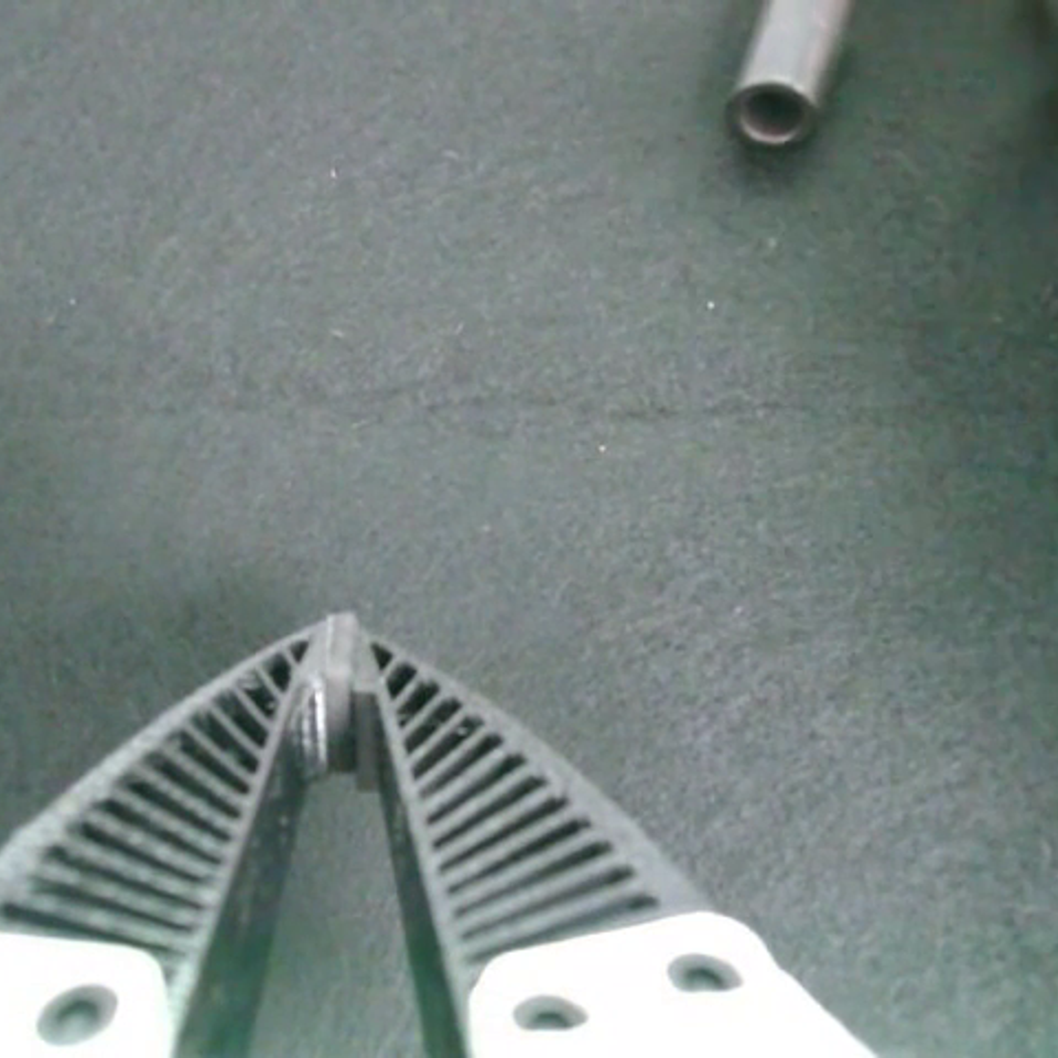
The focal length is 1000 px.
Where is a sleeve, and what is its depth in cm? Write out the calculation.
Position in the image: (792, 80)
Edges: (745, 52), (830, 83)
Size in the image = √((830 - 745)² + (83 - 52)²) = 90 px
Actual size ≈ 1.6 cm
Depth = focal length × actual size / size in the image = 1000 × 1.6 / 90 = 17.8 cm
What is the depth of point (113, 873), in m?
0.09
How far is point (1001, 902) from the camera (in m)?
0.14
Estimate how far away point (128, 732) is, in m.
0.17
